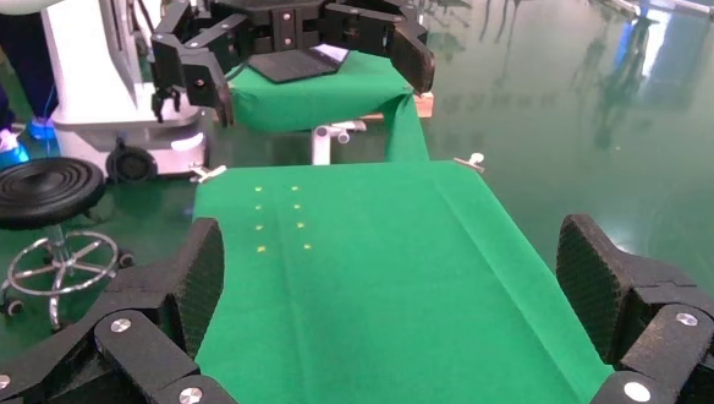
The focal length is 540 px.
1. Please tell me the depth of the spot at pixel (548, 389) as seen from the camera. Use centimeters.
62.9 centimeters or so.
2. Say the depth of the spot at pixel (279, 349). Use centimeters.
68.6 centimeters or so.
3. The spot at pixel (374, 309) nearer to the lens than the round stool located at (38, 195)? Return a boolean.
True
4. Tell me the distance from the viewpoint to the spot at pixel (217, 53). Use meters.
Around 0.272 meters.
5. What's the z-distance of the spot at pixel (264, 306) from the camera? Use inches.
Its depth is about 29.7 inches.
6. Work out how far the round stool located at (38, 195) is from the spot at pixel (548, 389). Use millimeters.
Roughly 1218 millimeters.
